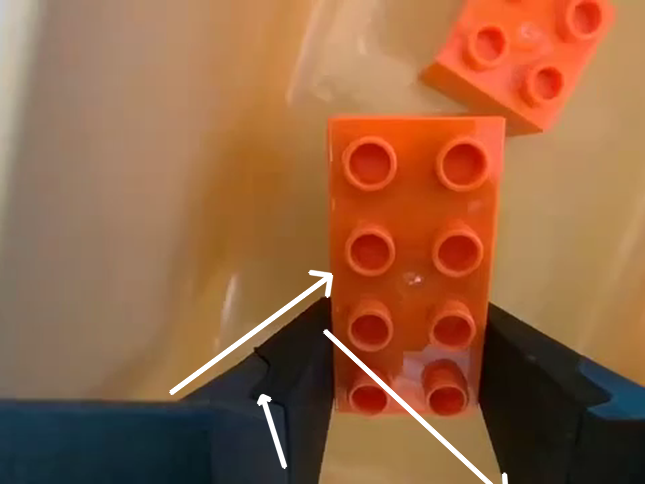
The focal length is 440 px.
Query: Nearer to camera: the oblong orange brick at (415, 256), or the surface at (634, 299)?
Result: the oblong orange brick at (415, 256)
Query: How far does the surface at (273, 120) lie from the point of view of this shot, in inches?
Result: approximately 4.6in
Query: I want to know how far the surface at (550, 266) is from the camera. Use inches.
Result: approximately 5.0in
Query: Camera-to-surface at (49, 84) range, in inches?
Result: approximately 4.7in
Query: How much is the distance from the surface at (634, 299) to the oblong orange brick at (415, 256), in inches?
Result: approximately 3.4in
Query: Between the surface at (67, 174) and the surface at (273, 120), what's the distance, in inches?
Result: approximately 2.3in
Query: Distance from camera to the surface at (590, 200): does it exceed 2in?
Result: yes
